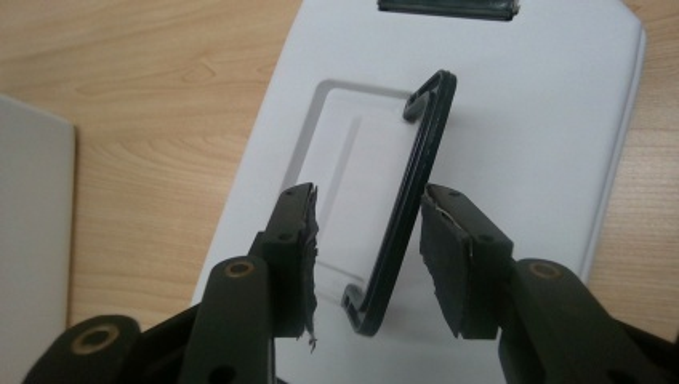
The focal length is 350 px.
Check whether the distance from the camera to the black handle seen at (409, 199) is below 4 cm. No
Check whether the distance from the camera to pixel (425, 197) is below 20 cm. Yes
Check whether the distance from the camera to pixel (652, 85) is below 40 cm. Yes
